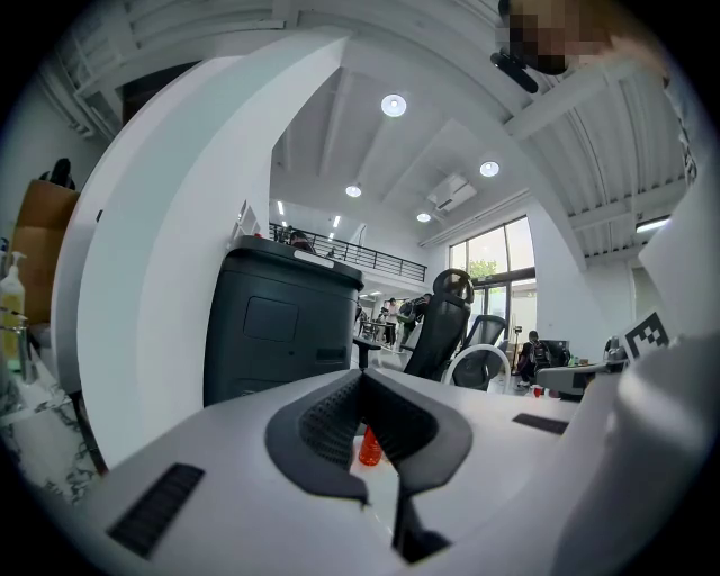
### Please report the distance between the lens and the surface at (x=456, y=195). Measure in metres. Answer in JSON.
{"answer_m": 4.545}

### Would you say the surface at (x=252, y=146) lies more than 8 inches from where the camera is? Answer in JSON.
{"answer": true}

